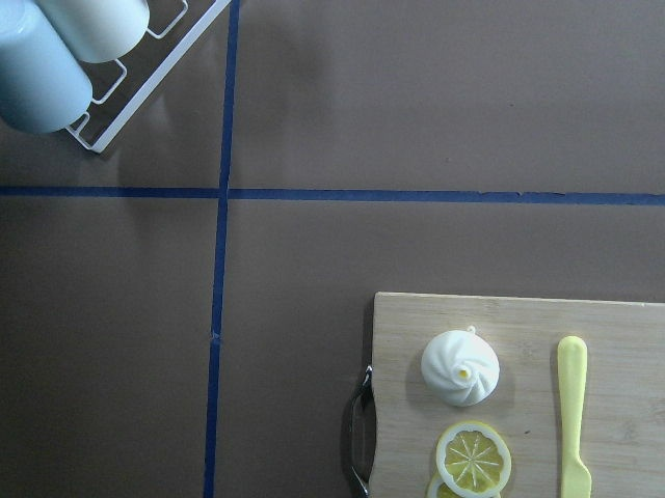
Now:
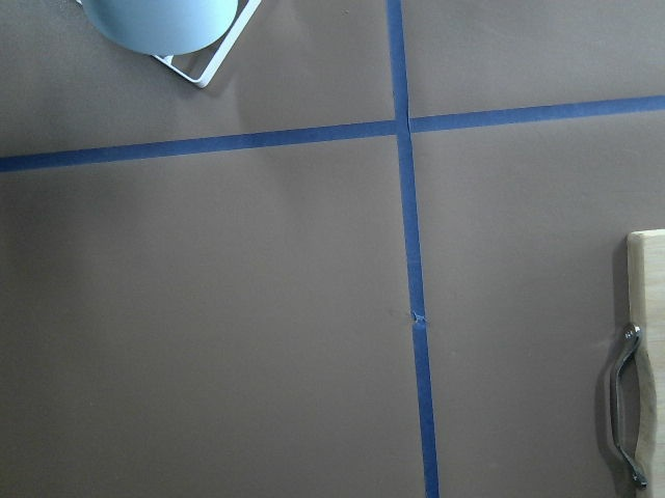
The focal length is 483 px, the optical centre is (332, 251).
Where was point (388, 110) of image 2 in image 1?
[215, 181]
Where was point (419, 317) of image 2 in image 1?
[216, 335]
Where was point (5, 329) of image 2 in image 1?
out of view
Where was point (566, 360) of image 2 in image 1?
[320, 386]
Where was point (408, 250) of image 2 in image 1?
[215, 283]
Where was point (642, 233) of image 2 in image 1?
[381, 293]
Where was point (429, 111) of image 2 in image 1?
[242, 185]
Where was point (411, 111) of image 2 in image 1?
[230, 184]
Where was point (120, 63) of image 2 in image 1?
[51, 134]
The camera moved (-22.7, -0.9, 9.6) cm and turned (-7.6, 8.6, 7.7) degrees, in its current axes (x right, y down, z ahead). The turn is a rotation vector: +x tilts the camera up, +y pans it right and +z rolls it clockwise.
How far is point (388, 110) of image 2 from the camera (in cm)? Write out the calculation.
Same point in image 1: (215, 181)
Lens distortion: small
With the camera's turn undone = (215, 181) rotated by (7.6, -8.6, -7.7) degrees = (117, 131)
Parallax in x = 117 - 388 = -271 px
Pixels from centre = 117 - 332 = -215 px
Depth = (focal length · move right - pixels from centre · move ahead) / parallax = (483 · (-22.7) - (-215) · 9.6) / (-271) = (-10964.1 - (-2064)) / (-271) = -8900.1 / (-271) = 32.8 cm
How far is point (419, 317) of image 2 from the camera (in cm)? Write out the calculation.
Same point in image 1: (216, 335)
Lens distortion: small
With the camera's turn undone = (216, 335) rotated by (7.6, -8.6, -7.7) degrees = (147, 293)
Parallax in x = 147 - 419 = -272 px
Pixels from centre = 147 - 332 = -185 px
Depth = (focal length · move right - pixels from centre · move ahead) / parallax = (483 · (-22.7) - (-185) · 9.6) / (-272) = (-10964.1 - (-1776)) / (-272) = -9188.1 / (-272) = 33.8 cm
